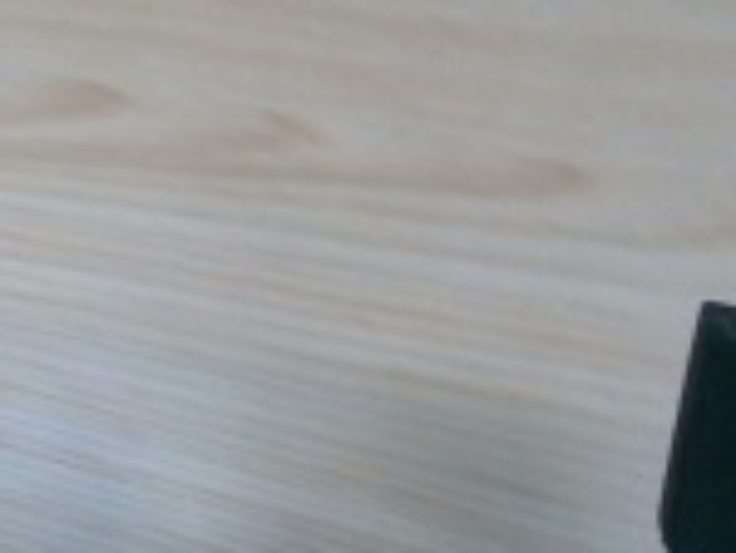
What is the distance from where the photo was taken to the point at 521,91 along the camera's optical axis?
20.5cm

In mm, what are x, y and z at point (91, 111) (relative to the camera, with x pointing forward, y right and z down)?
(200, -53, -32)

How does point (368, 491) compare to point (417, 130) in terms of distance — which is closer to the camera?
point (368, 491)

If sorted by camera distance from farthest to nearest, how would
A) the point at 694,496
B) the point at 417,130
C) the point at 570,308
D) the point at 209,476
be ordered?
the point at 417,130
the point at 570,308
the point at 209,476
the point at 694,496

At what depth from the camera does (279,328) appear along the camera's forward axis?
0.564 feet

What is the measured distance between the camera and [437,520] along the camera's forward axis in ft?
0.505

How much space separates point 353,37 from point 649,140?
0.058m

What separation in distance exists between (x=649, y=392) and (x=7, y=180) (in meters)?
0.114

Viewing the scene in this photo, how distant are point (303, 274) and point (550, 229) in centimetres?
4.1

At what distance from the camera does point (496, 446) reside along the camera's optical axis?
162mm

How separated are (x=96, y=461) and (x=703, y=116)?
12.2 centimetres

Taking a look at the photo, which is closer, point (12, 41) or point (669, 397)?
point (669, 397)

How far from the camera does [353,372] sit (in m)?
0.168

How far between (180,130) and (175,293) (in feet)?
0.123

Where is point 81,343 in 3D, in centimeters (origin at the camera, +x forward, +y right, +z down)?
(16.8, -4.6, 1.1)

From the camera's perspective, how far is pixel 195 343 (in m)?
0.169

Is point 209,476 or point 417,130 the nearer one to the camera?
point 209,476

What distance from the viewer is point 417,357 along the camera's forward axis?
0.170 m

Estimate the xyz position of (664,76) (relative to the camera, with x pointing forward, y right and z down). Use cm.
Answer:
(20.9, 5.2, -3.6)

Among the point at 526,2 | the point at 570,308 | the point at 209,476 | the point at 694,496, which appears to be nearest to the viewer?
the point at 694,496

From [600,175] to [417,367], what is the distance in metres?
0.051

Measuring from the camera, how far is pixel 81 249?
0.180 metres

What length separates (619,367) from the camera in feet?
0.560
